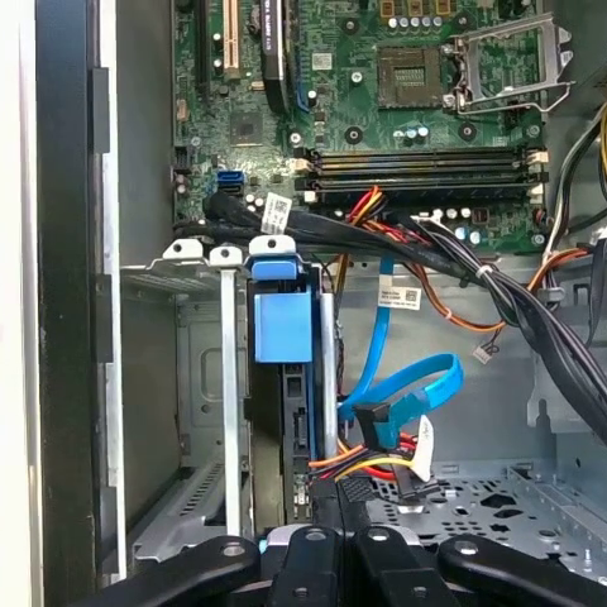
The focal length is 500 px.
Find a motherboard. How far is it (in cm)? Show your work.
Location: (315, 101)
Opposite edges: (175, 126), (541, 126)
Span in pixels = 541 - 175 = 366 px
True span ≈ 24.2 cm
Depth = focal length * true span / span in pixels = 500 * 24.2 / 366 = 33.1 cm
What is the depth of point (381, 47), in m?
0.331
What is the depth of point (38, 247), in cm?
17.5
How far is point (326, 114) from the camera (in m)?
0.332
